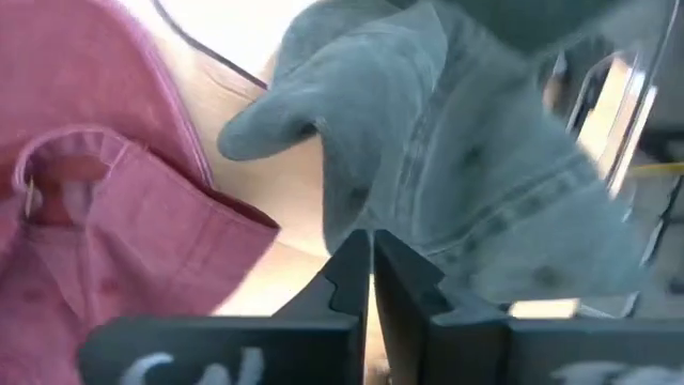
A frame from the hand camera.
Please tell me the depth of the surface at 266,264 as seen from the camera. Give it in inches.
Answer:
9.7 in or so.
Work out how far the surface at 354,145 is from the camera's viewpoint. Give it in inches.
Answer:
3.8 in or so.
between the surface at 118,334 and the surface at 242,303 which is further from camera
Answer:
The surface at 242,303 lies farther out.
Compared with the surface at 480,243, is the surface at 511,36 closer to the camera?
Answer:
Nope.
